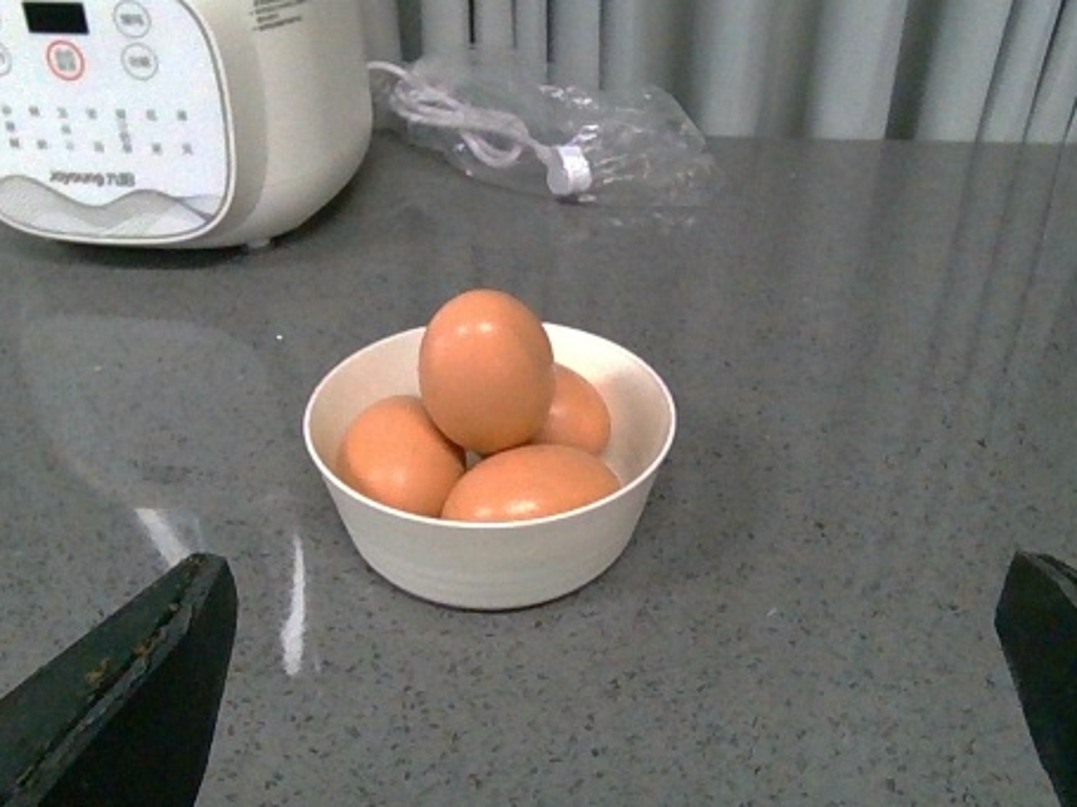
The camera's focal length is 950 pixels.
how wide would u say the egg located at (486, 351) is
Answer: 4.1 cm
